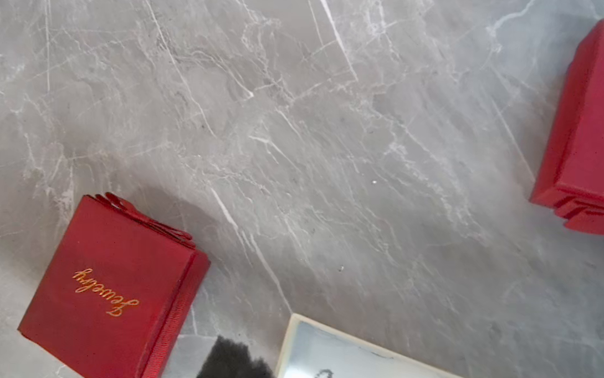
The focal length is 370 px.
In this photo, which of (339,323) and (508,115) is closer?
(339,323)

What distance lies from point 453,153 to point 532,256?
0.067 m

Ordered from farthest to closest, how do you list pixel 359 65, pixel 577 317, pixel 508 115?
pixel 359 65 > pixel 508 115 > pixel 577 317

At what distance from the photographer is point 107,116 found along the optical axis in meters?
0.271

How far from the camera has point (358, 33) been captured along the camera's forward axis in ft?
0.861

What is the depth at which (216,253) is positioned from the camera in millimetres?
231

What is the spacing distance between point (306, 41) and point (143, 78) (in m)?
0.123

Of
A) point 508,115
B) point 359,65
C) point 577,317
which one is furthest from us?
point 359,65

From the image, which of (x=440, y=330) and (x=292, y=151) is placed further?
(x=292, y=151)

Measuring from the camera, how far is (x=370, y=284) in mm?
215

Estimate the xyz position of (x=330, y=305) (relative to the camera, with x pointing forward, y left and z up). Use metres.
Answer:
(0.214, -0.016, -0.063)

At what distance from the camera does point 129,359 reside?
0.596 ft

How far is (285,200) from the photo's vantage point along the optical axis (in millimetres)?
235

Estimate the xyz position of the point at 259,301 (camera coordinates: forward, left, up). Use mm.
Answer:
(219, 27, -64)

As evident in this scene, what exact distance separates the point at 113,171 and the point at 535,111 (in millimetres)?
270

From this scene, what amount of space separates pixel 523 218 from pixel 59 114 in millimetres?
322

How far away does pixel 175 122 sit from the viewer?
0.261 metres

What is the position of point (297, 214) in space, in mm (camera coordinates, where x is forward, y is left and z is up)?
(232, 4, -15)

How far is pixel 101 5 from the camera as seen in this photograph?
0.301 m

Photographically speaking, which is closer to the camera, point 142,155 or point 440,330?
point 440,330

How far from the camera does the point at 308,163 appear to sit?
0.240 metres

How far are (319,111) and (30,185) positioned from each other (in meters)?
0.220

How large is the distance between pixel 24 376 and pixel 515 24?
0.377 meters
